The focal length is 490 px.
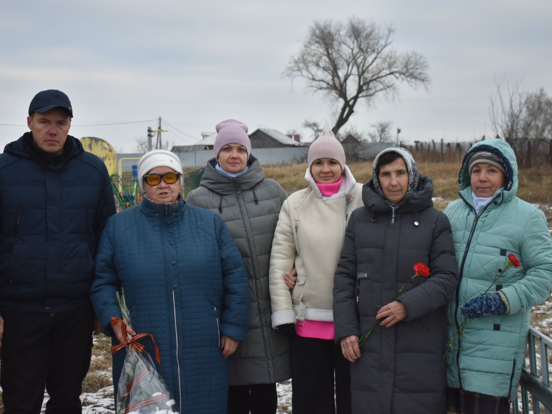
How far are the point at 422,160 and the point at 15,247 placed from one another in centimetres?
2146

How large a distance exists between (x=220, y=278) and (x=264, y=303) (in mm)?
413

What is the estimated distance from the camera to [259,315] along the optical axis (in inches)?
114

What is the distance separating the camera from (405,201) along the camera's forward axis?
2.49 m

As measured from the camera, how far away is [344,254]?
2594mm

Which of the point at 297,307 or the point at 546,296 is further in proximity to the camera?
the point at 297,307

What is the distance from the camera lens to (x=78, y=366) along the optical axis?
111 inches

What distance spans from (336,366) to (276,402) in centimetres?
53

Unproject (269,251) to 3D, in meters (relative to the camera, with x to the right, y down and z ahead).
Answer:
(-0.04, 0.27, 2.98)

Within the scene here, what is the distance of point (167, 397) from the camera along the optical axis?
2.41 meters

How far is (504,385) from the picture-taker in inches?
92.8

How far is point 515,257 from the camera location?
2261 millimetres

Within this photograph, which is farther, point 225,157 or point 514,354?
point 225,157

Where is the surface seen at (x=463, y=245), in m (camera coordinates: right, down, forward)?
(0.94, 0.19, 2.51)

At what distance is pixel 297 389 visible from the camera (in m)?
2.80

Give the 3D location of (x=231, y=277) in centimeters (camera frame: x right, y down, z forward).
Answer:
(-24, 38, 265)

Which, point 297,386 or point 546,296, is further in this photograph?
point 297,386

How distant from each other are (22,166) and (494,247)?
2464 mm

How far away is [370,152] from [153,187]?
32409mm

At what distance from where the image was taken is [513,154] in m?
2.61

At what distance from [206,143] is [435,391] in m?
59.4
